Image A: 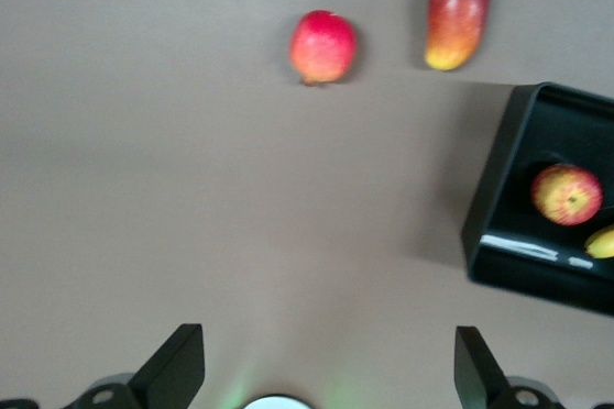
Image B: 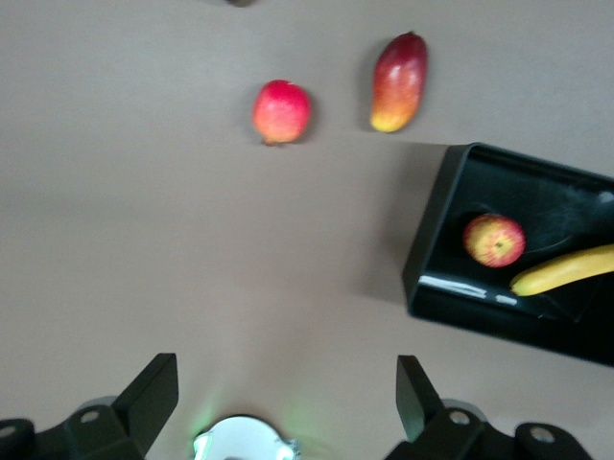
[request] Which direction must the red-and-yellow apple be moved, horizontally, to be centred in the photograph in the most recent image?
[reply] Left.
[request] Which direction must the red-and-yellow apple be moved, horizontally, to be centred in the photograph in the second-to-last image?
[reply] Left.
